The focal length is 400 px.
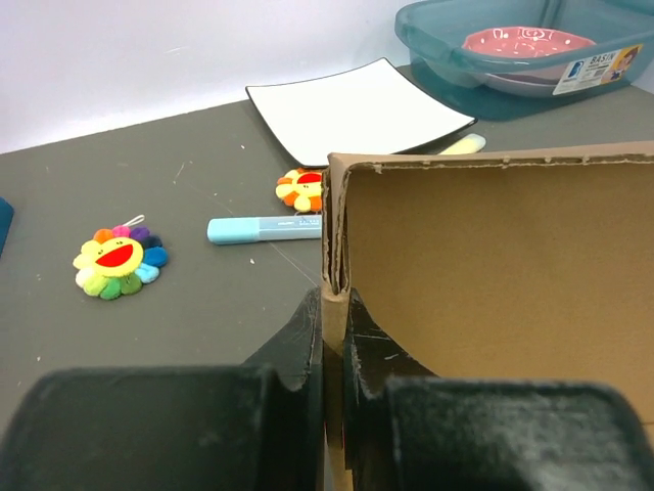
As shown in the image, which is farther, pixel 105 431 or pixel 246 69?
pixel 246 69

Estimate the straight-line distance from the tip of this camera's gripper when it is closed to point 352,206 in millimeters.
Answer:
34

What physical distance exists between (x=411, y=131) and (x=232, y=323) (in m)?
0.296

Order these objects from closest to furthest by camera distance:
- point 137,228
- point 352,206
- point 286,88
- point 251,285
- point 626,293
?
point 352,206, point 626,293, point 251,285, point 137,228, point 286,88

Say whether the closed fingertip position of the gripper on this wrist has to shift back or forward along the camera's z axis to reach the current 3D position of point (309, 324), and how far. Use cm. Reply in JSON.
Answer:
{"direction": "back", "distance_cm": 4.4}

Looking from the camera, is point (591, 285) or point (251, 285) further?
point (251, 285)

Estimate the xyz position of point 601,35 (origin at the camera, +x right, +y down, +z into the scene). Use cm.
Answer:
(41.5, -32.5, 60.9)

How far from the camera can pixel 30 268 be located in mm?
345

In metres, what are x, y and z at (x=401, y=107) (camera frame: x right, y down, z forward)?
(0.086, -0.172, 0.496)

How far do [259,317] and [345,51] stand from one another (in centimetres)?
46.9

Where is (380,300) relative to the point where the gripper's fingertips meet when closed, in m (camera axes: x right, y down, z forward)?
(0.018, 0.002, 0.010)

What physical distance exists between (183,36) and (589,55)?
19.21 inches

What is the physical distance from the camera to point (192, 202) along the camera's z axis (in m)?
0.401

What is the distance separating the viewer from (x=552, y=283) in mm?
162

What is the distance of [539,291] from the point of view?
16.3 centimetres

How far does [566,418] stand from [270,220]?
1.097 feet

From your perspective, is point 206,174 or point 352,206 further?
point 206,174

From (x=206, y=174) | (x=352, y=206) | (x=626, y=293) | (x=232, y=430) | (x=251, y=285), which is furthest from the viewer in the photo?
(x=206, y=174)

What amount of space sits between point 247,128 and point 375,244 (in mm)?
398

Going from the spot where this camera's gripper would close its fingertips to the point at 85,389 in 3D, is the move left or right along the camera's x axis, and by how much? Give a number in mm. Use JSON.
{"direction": "left", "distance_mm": 22}

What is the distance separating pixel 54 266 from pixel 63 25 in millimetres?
291

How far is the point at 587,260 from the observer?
160mm

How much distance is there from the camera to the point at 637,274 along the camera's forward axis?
0.164 m

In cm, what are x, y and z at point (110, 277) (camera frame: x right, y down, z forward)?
(-17.7, 2.5, 31.7)

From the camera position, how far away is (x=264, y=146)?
46.9 centimetres

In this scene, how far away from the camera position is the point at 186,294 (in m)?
0.321

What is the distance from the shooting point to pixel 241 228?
34.9cm
